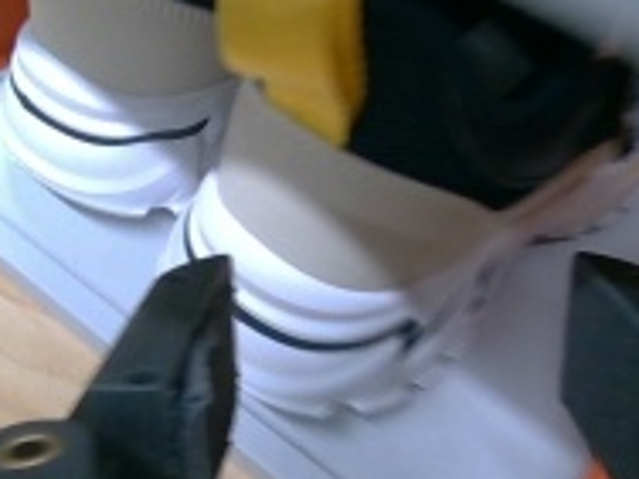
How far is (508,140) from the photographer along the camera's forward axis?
0.430 feet

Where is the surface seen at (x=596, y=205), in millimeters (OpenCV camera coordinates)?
(85, -10, 223)

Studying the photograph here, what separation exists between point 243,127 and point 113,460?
0.108m

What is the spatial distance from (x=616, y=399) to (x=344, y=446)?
11.4 cm

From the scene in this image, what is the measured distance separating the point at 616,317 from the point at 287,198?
88 millimetres

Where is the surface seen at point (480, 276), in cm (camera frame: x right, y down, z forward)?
(4.3, 1.0, 19.6)

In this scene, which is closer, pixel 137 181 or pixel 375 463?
pixel 375 463

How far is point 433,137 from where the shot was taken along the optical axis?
5.35 inches

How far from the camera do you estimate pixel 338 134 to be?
0.472 feet

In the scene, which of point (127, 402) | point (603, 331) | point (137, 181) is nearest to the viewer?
point (127, 402)

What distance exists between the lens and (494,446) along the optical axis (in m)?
0.194

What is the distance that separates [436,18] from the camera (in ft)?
0.399

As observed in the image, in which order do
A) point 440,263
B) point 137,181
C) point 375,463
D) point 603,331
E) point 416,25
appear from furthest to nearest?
point 137,181 → point 375,463 → point 440,263 → point 416,25 → point 603,331

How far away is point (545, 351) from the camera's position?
213 mm

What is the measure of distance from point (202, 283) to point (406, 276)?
83mm

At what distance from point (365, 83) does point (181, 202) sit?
0.341 ft

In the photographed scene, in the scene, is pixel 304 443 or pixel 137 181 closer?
pixel 304 443

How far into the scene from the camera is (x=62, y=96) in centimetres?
20.6

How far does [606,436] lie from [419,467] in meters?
0.106

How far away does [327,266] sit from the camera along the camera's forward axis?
0.166 m

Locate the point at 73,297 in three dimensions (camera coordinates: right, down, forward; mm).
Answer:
(-70, 17, 212)

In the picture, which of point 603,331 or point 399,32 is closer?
point 603,331

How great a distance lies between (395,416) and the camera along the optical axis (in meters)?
0.198
